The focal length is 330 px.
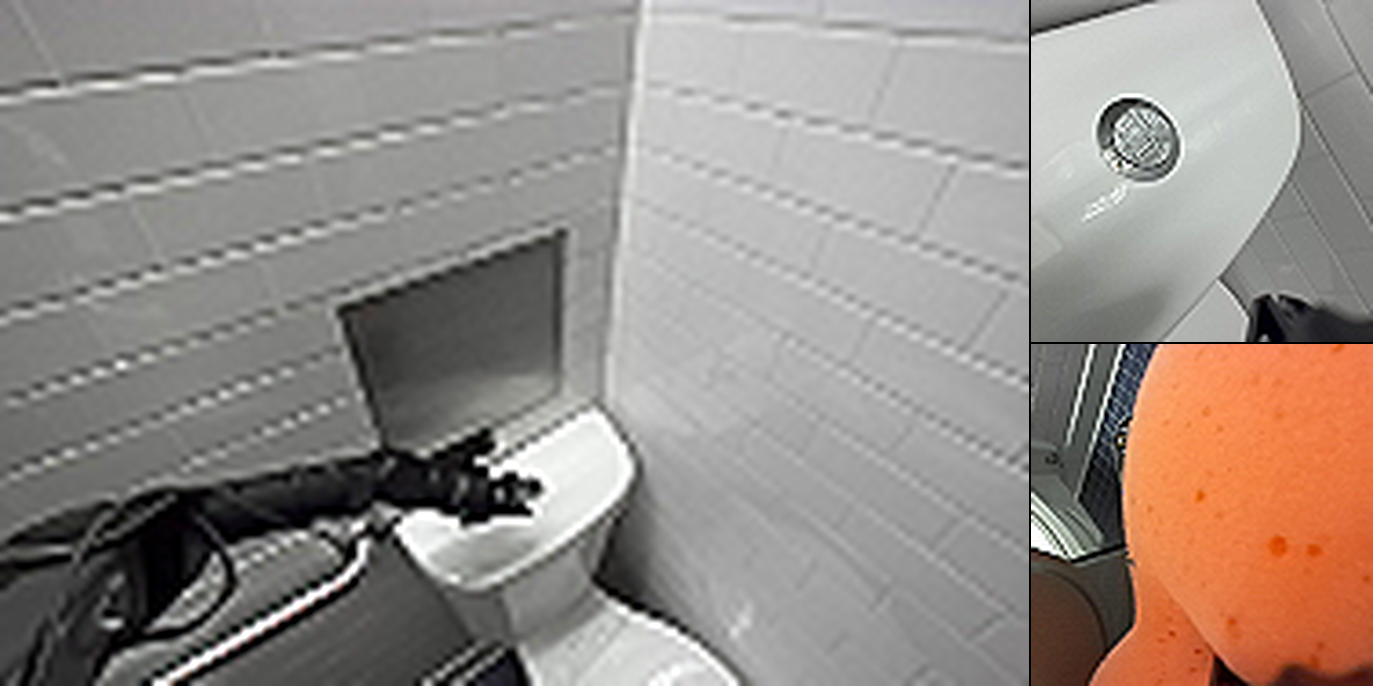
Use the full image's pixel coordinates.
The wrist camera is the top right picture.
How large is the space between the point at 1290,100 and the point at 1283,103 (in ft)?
0.051

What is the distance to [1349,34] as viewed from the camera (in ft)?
1.180

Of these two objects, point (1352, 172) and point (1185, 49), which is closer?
point (1185, 49)

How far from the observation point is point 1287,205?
1.682 ft

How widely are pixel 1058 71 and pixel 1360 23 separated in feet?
1.012

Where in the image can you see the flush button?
(1138,136)

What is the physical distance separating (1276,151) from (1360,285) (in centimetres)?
31.3

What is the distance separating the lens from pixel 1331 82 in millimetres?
394

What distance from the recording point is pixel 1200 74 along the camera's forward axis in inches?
11.67

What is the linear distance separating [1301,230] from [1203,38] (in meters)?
0.343

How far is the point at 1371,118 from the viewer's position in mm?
383

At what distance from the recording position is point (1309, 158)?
452 mm

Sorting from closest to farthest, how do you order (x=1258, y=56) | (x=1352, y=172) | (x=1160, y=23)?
1. (x=1160, y=23)
2. (x=1258, y=56)
3. (x=1352, y=172)

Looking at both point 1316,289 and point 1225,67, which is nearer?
point 1225,67

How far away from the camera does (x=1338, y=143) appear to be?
41.9 cm

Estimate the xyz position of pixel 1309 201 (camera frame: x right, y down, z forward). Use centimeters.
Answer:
(16.1, 4.7, 48.5)

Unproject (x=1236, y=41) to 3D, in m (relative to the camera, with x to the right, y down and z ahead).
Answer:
(0.036, -0.133, 0.339)

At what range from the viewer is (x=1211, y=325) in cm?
63.4
